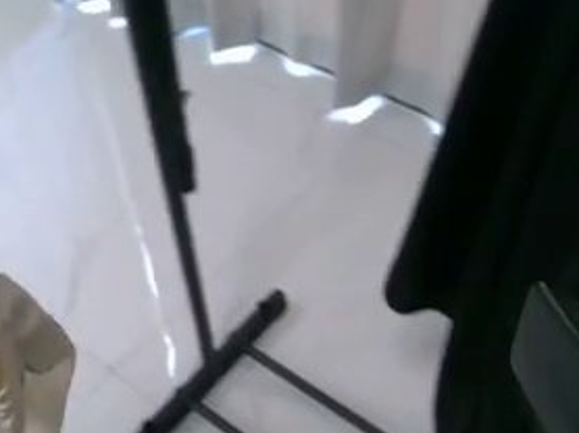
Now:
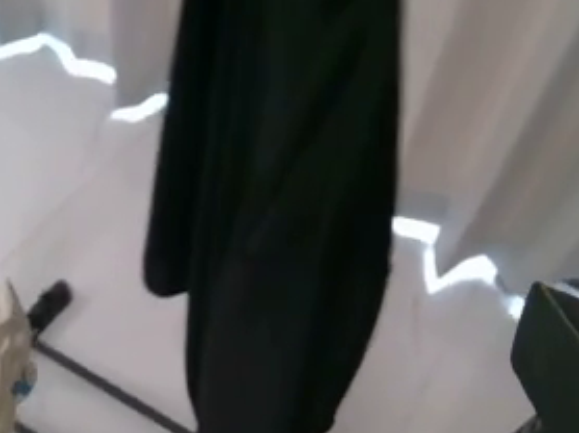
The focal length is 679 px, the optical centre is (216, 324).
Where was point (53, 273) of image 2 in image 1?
[268, 281]
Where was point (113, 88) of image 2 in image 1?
[332, 89]
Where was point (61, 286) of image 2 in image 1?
[277, 295]
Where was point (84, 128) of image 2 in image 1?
[300, 129]
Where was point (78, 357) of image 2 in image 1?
[296, 368]
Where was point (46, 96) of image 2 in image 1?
[262, 103]
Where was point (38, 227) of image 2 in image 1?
[255, 234]
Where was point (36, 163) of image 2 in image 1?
[253, 169]
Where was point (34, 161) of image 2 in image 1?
[250, 167]
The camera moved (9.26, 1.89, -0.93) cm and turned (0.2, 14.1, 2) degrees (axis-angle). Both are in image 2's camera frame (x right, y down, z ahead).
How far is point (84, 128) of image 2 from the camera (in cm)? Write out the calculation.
Match in image 1: (300, 129)
Lens distortion: small
With the camera's turn undone = (300, 129) rotated by (-0.2, -14.1, -2) degrees = (125, 131)
Parallax in x = 125 - 84 = 41 px
Pixels from centre = 125 - 216 = -91 px
Depth = (focal length * move right - pixels from centre * move ahead) / parallax = (679 * 9.26 - (-91) * (-0.93)) / 41 = (6287.54 - 84.63) / 41 = 6202.91 / 41 = 151.3 cm
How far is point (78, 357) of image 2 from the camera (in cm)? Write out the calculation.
Match in image 1: (296, 368)
Lens distortion: small
With the camera's turn undone = (296, 368) rotated by (-0.2, -14.1, -2) degrees = (130, 371)
Parallax in x = 130 - 78 = 52 px
Pixels from centre = 130 - 216 = -86 px
Depth = (focal length * move right - pixels from centre * move ahead) / parallax = (679 * 9.26 - (-86) * (-0.93)) / 52 = (6287.54 - 79.98) / 52 = 6207.56 / 52 = 119.4 cm
